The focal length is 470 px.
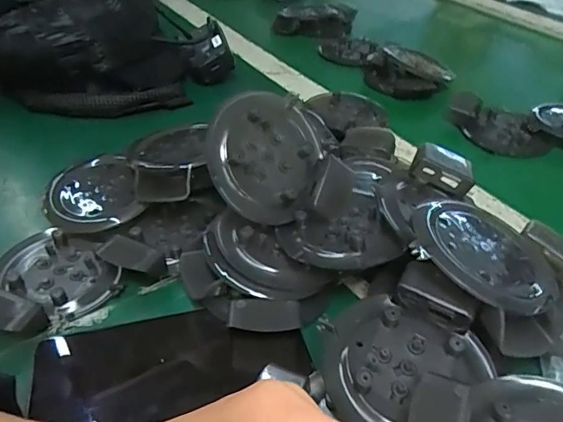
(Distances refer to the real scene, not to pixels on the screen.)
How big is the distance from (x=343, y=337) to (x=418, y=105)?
362mm

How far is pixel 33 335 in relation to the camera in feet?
0.950

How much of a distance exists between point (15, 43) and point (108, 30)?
0.095 m

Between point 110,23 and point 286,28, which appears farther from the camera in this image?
point 286,28

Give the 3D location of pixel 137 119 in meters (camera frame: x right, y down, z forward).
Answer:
(-0.155, -0.099, 0.502)

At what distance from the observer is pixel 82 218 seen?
350 mm

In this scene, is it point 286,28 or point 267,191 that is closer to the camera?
point 267,191

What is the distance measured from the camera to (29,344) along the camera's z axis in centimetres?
28.6

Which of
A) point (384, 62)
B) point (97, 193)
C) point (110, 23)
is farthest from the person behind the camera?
point (384, 62)

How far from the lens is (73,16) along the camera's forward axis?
1.591 ft

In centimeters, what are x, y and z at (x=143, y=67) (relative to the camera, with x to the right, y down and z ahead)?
(-15.0, -15.5, 50.3)

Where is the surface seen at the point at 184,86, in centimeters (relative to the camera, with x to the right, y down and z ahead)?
(-10.8, -13.9, 51.8)

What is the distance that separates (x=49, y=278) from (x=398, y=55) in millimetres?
441

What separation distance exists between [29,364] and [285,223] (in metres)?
0.182

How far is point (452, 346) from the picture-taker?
0.252 m

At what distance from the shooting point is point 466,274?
0.252m

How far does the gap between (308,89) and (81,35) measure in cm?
24.7

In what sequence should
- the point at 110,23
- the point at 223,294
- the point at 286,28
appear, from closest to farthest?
1. the point at 223,294
2. the point at 110,23
3. the point at 286,28

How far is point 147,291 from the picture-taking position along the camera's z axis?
0.316 metres

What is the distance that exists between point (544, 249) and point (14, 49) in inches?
20.60

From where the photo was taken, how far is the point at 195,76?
0.539 meters

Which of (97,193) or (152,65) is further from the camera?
(152,65)

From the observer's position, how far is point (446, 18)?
0.855 metres
